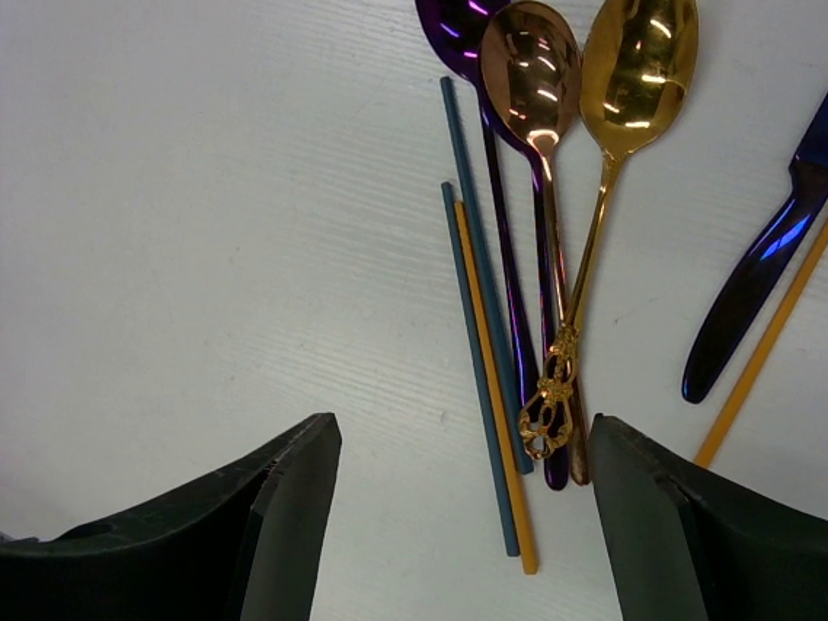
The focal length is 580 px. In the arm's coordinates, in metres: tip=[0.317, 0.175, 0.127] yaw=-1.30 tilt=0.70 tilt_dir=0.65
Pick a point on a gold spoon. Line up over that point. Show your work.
Gold spoon: at (641, 58)
Where the gripper would land: (543, 338)
Error right in the image: about 0.037 m
Error up in the image: about 0.109 m
Image right, in the arm's axes = (cos(yaw), sin(yaw)) = (cos(-1.30), sin(-1.30)) = (0.267, -0.964)
Image up, in the arm's axes = (-sin(yaw), cos(yaw)) = (0.964, 0.267)
Move = error right * image right + error up * image up = 0.037 * (0.267, -0.964) + 0.109 * (0.964, 0.267) = (0.115, -0.007) m
New position = tip + move = (0.317, 0.175) + (0.115, -0.007) = (0.432, 0.168) m
Distance to move = sqrt(0.115^2 + (-0.007)^2) = 0.115 m
Lined up to begin with (within 0.02 m)? 0.115 >= 0.02, so no
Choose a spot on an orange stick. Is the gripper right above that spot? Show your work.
Orange stick: at (524, 538)
Where the gripper would land: (543, 338)
Error right in the image: about -0.007 m
Error up in the image: about -0.102 m
Image right, in the arm's axes = (cos(yaw), sin(yaw)) = (cos(-1.30), sin(-1.30)) = (0.267, -0.964)
Image up, in the arm's axes = (-sin(yaw), cos(yaw)) = (0.964, 0.267)
Move = error right * image right + error up * image up = -0.007 * (0.267, -0.964) + (-0.102) * (0.964, 0.267) = (-0.100, -0.020) m
New position = tip + move = (0.317, 0.175) + (-0.100, -0.020) = (0.217, 0.155) m
Distance to move = sqrt((-0.100)^2 + (-0.020)^2) = 0.102 m
Lined up (within 0.02 m)? 0.102 >= 0.02, so no
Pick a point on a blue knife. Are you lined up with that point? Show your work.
Blue knife: at (809, 182)
Where the gripper would land: (543, 338)
Error right in the image: about 0.099 m
Error up in the image: about 0.066 m
Image right, in the arm's axes = (cos(yaw), sin(yaw)) = (cos(-1.30), sin(-1.30)) = (0.267, -0.964)
Image up, in the arm's axes = (-sin(yaw), cos(yaw)) = (0.964, 0.267)
Move = error right * image right + error up * image up = 0.099 * (0.267, -0.964) + 0.066 * (0.964, 0.267) = (0.090, -0.078) m
New position = tip + move = (0.317, 0.175) + (0.090, -0.078) = (0.407, 0.097) m
Distance to move = sqrt(0.090^2 + (-0.078)^2) = 0.119 m
Lined up (within 0.02 m)? 0.119 >= 0.02, so no
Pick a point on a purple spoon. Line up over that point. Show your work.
Purple spoon: at (451, 37)
Where the gripper would land: (543, 338)
Error right in the image: about -0.038 m
Error up in the image: about 0.126 m
Image right, in the arm's axes = (cos(yaw), sin(yaw)) = (cos(-1.30), sin(-1.30)) = (0.267, -0.964)
Image up, in the arm's axes = (-sin(yaw), cos(yaw)) = (0.964, 0.267)
Move = error right * image right + error up * image up = -0.038 * (0.267, -0.964) + 0.126 * (0.964, 0.267) = (0.111, 0.070) m
New position = tip + move = (0.317, 0.175) + (0.111, 0.070) = (0.428, 0.245) m
Distance to move = sqrt(0.111^2 + 0.070^2) = 0.131 m
Lined up to begin with (within 0.02 m)? 0.131 >= 0.02, so no
